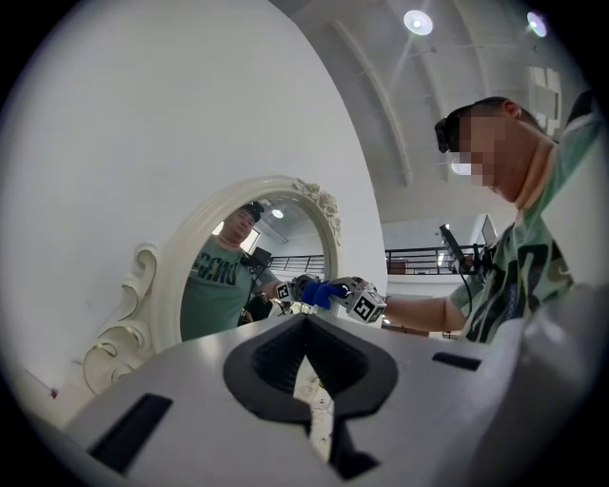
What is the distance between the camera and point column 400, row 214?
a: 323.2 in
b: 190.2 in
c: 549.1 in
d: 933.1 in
b
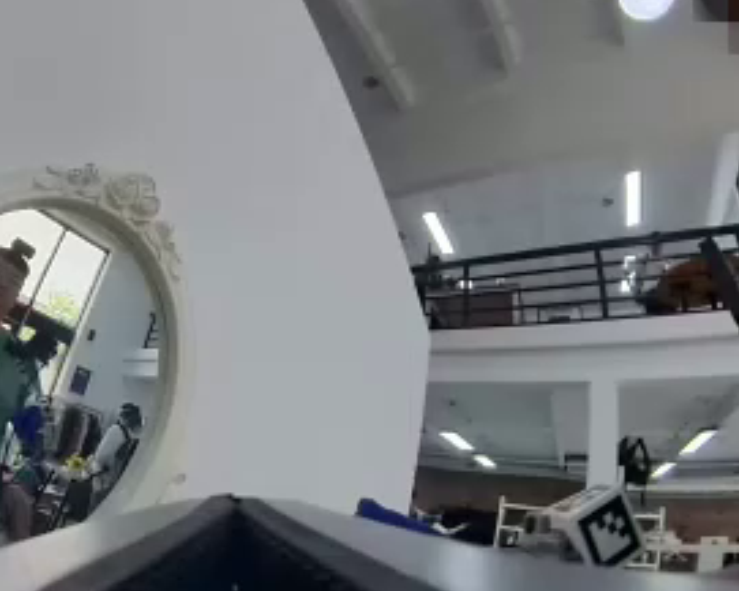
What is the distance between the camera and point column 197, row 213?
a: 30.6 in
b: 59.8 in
a
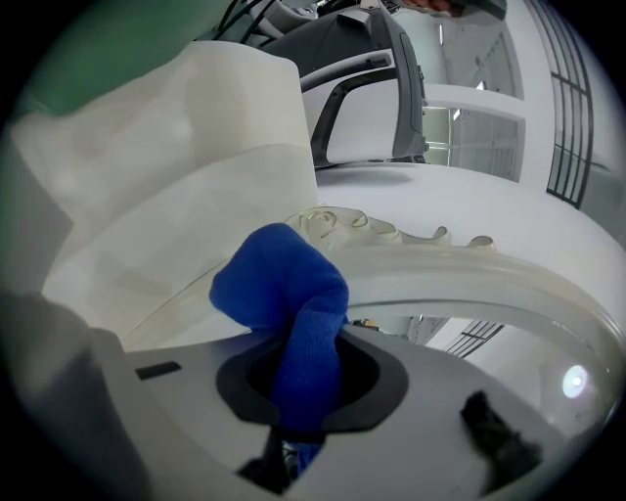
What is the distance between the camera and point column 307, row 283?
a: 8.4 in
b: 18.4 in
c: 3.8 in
c
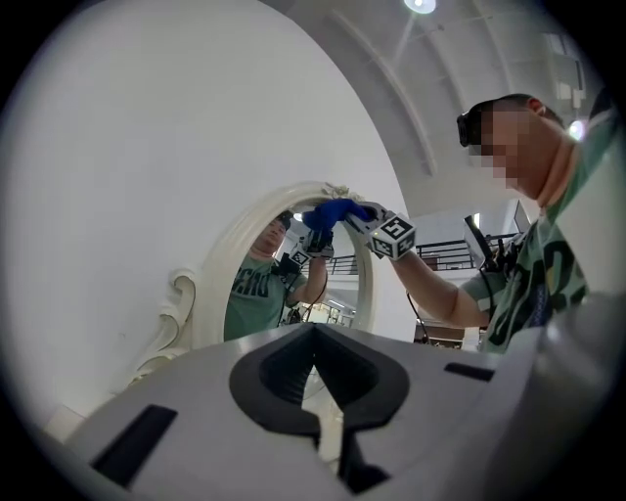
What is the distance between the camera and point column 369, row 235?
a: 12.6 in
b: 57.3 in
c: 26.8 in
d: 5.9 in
a
